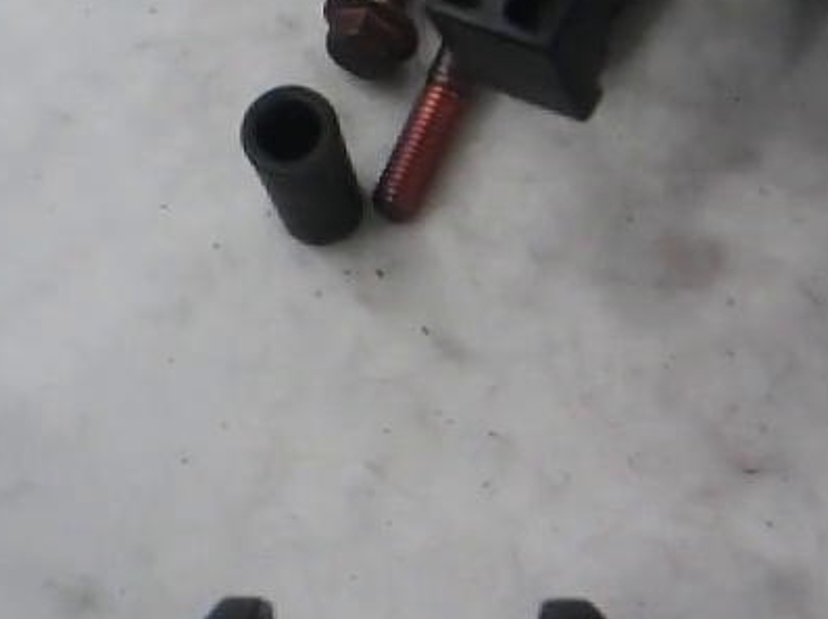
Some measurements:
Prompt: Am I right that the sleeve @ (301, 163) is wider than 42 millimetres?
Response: No

